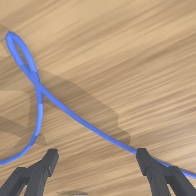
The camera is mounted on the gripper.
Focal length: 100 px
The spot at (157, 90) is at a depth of 8.7 centimetres.
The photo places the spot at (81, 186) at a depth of 13.0 centimetres.
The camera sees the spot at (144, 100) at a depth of 8.9 centimetres.
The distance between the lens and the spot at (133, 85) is 8.5 centimetres.
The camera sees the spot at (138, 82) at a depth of 8.4 centimetres.
